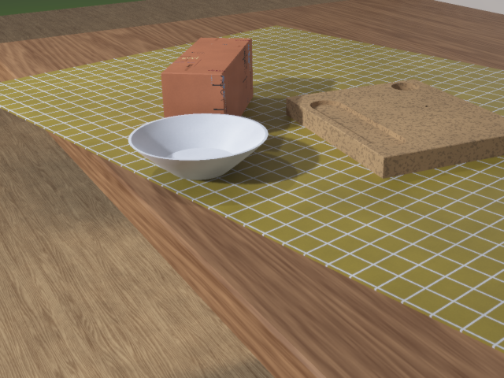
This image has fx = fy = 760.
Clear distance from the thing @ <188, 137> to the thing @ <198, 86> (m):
0.007
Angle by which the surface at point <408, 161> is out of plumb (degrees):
0
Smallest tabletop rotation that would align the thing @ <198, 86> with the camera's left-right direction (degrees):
80
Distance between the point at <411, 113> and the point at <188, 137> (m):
0.182
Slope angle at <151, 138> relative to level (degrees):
43
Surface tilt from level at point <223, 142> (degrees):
41
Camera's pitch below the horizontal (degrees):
23
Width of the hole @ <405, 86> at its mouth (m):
0.025
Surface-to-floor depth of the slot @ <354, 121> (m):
0.004
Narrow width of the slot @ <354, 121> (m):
0.028
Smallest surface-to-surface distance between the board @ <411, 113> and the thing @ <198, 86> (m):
0.038
